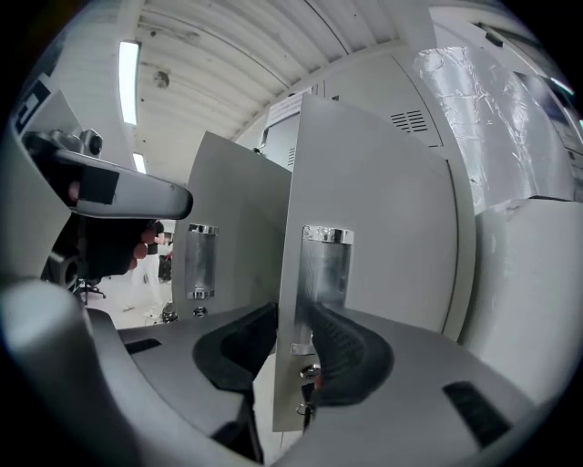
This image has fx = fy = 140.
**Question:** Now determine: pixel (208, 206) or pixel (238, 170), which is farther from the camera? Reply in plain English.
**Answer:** That would be pixel (238, 170).

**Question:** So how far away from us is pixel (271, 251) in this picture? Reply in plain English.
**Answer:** About 26.3 centimeters from the camera.

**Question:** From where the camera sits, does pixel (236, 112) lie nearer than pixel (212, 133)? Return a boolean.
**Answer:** False

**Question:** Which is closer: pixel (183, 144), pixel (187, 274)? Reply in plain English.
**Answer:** The closer one is pixel (187, 274).

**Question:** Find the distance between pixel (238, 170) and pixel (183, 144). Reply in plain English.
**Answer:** Best guess: 316.5 centimeters.

